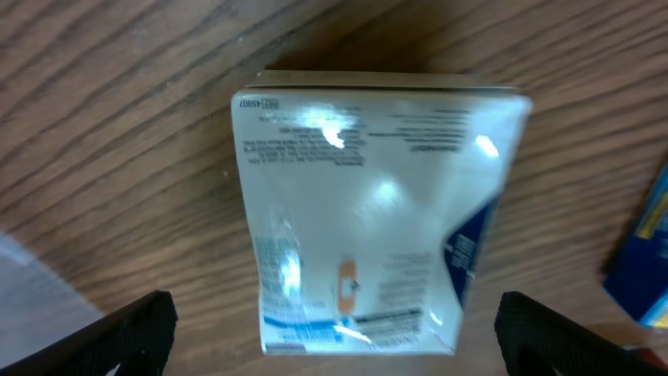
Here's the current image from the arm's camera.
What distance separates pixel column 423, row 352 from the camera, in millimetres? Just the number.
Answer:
143
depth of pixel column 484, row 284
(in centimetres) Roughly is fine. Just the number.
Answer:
17
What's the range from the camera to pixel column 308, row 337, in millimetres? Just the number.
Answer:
133
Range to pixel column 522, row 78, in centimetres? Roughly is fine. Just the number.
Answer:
13
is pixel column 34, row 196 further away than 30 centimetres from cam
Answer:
no
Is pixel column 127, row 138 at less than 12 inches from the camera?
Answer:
yes
